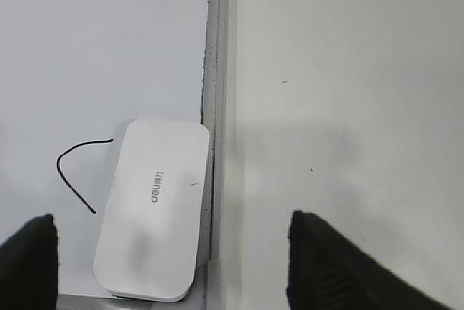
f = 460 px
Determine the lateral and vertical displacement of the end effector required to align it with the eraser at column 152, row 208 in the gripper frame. 0.9 centimetres left and 8.8 centimetres down
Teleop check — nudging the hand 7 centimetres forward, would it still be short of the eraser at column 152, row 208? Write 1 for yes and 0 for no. 1
